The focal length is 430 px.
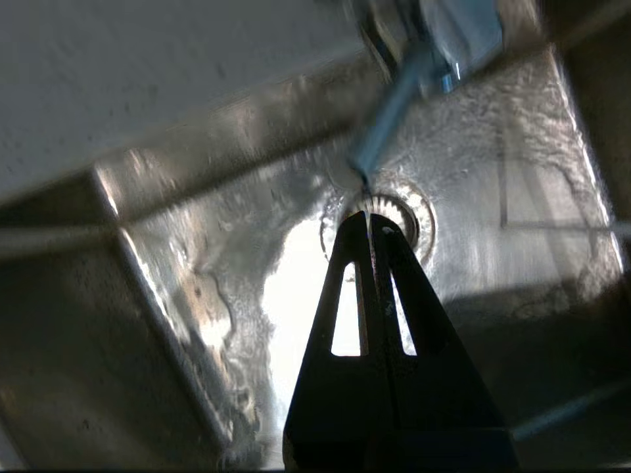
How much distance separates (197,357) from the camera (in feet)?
1.406

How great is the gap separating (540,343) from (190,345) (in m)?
0.368

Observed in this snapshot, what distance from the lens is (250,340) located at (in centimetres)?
43.7

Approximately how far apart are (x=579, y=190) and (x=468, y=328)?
0.593 feet

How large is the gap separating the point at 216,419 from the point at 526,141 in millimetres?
419

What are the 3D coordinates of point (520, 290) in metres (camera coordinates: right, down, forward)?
(0.219, 0.058, 0.446)

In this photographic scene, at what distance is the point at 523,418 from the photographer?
0.451m

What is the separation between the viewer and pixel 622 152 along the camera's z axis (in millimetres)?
361

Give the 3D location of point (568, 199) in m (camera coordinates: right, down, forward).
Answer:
(0.261, -0.038, 0.430)

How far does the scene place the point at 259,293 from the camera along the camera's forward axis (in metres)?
0.435

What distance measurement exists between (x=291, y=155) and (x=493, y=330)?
0.281m

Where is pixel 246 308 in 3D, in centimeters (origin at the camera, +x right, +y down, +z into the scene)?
(-7.0, 7.3, 43.4)

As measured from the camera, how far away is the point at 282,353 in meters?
0.442

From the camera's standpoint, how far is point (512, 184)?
43.1cm

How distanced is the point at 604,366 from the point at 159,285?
47.4 centimetres

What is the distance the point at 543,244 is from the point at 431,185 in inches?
5.39

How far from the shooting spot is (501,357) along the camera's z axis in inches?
17.77

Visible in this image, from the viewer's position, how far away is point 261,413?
0.442 m
